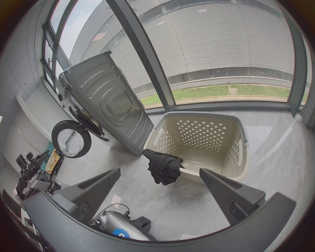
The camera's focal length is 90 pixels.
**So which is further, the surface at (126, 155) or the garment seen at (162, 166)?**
Looks like the surface at (126, 155).

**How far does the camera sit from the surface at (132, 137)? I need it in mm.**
It's about 666 millimeters away.

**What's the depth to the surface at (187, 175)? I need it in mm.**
Approximately 329 millimeters.

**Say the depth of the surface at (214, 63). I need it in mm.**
The surface at (214, 63) sits about 501 millimeters away.

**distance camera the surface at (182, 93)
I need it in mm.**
Depth: 840 millimeters.

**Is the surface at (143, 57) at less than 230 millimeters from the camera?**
no

